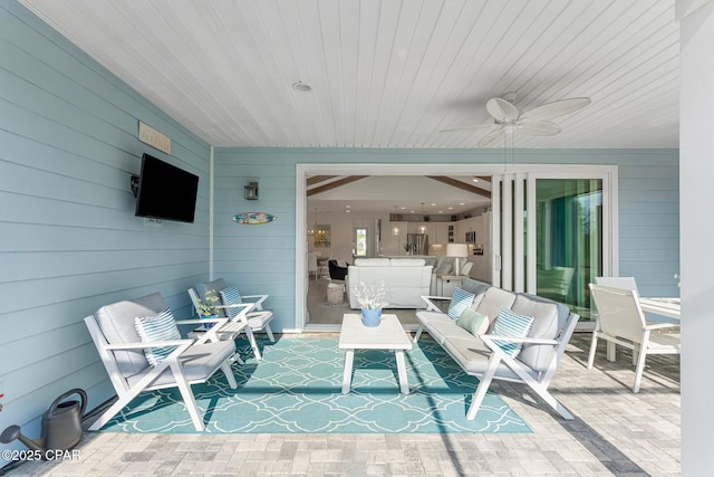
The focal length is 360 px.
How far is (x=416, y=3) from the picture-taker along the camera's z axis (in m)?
2.11

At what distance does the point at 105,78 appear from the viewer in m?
2.90

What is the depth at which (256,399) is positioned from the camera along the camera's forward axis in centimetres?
296

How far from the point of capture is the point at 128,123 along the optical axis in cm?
321

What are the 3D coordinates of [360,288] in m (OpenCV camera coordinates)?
(0.07, 0.91, 6.53)

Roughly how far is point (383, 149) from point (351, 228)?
9.90 meters

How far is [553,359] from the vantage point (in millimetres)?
2684

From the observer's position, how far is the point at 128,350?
253 centimetres

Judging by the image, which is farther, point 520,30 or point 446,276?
point 446,276

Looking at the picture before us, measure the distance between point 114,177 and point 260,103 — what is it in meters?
1.47

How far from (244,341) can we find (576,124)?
4866 millimetres

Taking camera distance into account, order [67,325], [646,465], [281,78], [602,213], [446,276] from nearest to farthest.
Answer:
[646,465]
[67,325]
[281,78]
[602,213]
[446,276]

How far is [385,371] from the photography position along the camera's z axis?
141 inches

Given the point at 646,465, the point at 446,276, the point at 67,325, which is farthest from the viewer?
the point at 446,276

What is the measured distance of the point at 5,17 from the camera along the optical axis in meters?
2.05

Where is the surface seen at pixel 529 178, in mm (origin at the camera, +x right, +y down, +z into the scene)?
(2494, -872, 5191)

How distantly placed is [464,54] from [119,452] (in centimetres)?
355

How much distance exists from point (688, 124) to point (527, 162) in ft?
13.5

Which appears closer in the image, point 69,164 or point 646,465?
point 646,465

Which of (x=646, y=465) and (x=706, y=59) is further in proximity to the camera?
(x=646, y=465)

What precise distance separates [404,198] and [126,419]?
853 cm

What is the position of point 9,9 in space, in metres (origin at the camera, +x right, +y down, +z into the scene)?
(-2.01, -1.32, 2.08)

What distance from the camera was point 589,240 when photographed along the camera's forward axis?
17.3ft
